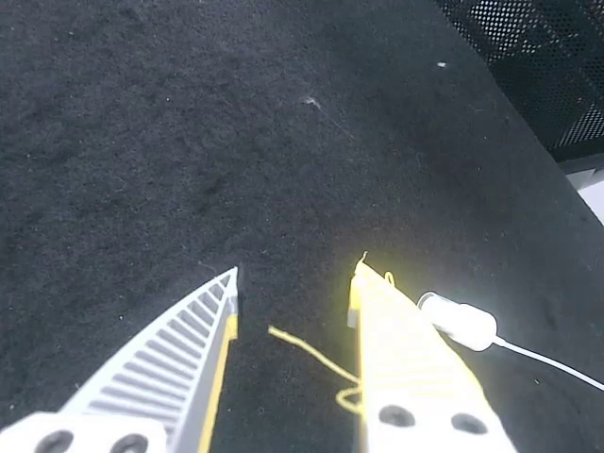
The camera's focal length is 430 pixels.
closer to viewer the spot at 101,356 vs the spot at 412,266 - The spot at 101,356.
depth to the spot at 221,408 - 7.2 in.
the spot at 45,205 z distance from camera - 7.1 in.
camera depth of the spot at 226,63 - 10.0 in.
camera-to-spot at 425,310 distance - 9.9 in.
